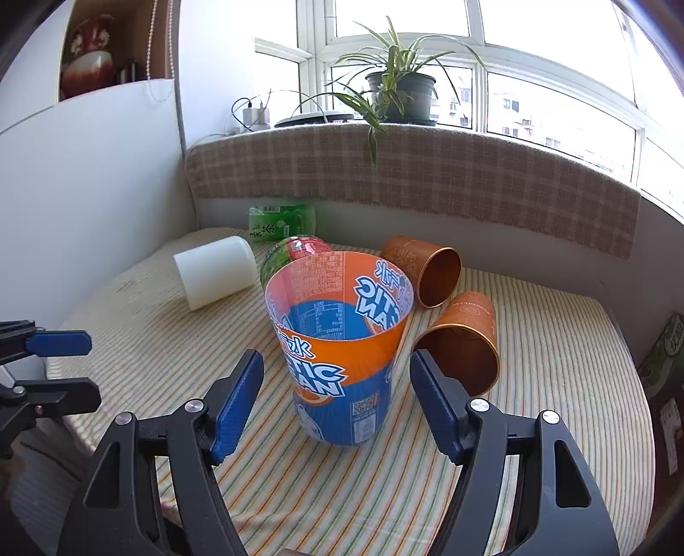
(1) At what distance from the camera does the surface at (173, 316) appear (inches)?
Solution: Approximately 11.1 inches.
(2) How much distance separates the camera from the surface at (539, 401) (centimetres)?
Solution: Approximately 16.6 centimetres.
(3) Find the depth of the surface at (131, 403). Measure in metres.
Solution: Approximately 0.174 metres.
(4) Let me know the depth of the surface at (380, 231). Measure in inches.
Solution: Approximately 16.6 inches.
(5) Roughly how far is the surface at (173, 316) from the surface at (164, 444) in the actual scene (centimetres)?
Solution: Approximately 27.0 centimetres.
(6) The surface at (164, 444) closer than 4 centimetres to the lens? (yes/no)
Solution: No.
